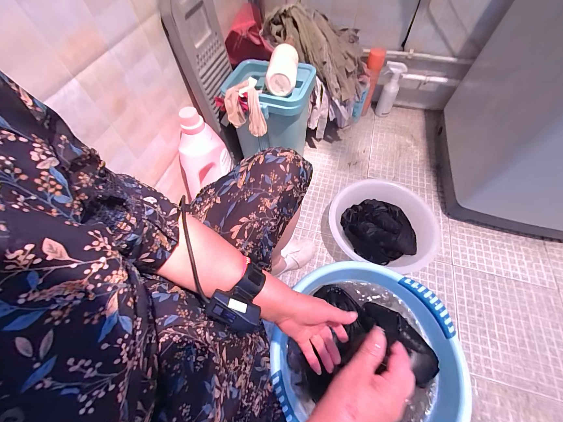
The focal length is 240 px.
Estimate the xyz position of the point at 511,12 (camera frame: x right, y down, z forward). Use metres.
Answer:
(0.686, -0.593, 0.712)

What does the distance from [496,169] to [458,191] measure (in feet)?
0.358

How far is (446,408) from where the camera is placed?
0.477m

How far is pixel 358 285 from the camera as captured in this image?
0.638 metres

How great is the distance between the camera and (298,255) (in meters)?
0.743

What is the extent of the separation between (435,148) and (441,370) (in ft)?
2.795

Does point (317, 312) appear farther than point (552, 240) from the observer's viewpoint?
No

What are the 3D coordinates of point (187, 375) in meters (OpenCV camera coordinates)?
(-0.107, 0.188, 0.272)

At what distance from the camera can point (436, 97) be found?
3.445 ft

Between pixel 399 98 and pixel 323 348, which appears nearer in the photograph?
pixel 323 348

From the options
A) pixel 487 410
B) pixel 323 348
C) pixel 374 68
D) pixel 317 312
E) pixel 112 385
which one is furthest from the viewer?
pixel 374 68

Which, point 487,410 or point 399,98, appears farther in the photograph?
point 399,98

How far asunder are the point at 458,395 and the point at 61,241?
2.251 feet

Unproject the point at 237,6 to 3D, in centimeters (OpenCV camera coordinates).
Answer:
(-15.3, -71.0, 83.0)

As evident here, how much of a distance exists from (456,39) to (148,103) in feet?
3.552

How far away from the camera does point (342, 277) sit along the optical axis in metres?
0.635

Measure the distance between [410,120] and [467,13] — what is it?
1.265ft

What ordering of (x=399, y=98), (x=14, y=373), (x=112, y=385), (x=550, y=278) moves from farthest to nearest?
(x=399, y=98)
(x=550, y=278)
(x=112, y=385)
(x=14, y=373)

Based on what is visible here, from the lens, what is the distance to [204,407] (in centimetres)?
27.4

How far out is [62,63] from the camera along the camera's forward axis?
15.08 inches

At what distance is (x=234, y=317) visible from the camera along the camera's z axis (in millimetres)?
310

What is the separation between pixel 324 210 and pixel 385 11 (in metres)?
0.786

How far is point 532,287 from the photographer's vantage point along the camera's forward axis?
72.2cm
